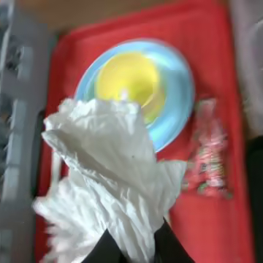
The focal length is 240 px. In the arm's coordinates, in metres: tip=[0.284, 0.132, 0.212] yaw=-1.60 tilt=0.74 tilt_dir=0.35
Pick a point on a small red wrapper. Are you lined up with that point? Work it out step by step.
Small red wrapper: at (210, 154)
Where the gripper would land if lowered vertically: (196, 199)
Error right in the picture ~ 0.021 m
Error up in the picture ~ 0.055 m
Picture right, in the arm's axes = (cos(yaw), sin(yaw)) = (cos(-1.60), sin(-1.60)) = (-0.029, -1.000)
Picture up, in the arm's axes = (-sin(yaw), cos(yaw)) = (1.000, -0.029)
Move = error right * picture right + error up * picture up = 0.021 * (-0.029, -1.000) + 0.055 * (1.000, -0.029) = (0.054, -0.023) m
Target = tip + move = (0.284, 0.132) + (0.054, -0.023) = (0.338, 0.109) m
Length of the move = sqrt(0.054**2 + (-0.023)**2) = 0.059 m
Lined up (within 0.02 m)? 0.059 >= 0.02, so no
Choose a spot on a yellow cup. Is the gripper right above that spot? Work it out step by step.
Yellow cup: at (130, 81)
Where the gripper would land if lowered vertically: (196, 199)
Error right in the picture ~ -0.060 m
Error up in the picture ~ 0.133 m
Picture right, in the arm's axes = (cos(yaw), sin(yaw)) = (cos(-1.60), sin(-1.60)) = (-0.029, -1.000)
Picture up, in the arm's axes = (-sin(yaw), cos(yaw)) = (1.000, -0.029)
Move = error right * picture right + error up * picture up = -0.060 * (-0.029, -1.000) + 0.133 * (1.000, -0.029) = (0.135, 0.056) m
Target = tip + move = (0.284, 0.132) + (0.135, 0.056) = (0.419, 0.188) m
Length of the move = sqrt(0.135**2 + 0.056**2) = 0.146 m
Lined up (within 0.02 m)? 0.146 >= 0.02, so no
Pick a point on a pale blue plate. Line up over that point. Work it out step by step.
Pale blue plate: at (177, 88)
Where the gripper would land if lowered vertically: (196, 199)
Error right in the picture ~ -0.015 m
Error up in the picture ~ 0.148 m
Picture right, in the arm's axes = (cos(yaw), sin(yaw)) = (cos(-1.60), sin(-1.60)) = (-0.029, -1.000)
Picture up, in the arm's axes = (-sin(yaw), cos(yaw)) = (1.000, -0.029)
Move = error right * picture right + error up * picture up = -0.015 * (-0.029, -1.000) + 0.148 * (1.000, -0.029) = (0.148, 0.011) m
Target = tip + move = (0.284, 0.132) + (0.148, 0.011) = (0.432, 0.143) m
Length of the move = sqrt(0.148**2 + 0.011**2) = 0.148 m
Already lined up (within 0.02 m)? 0.148 >= 0.02, so no
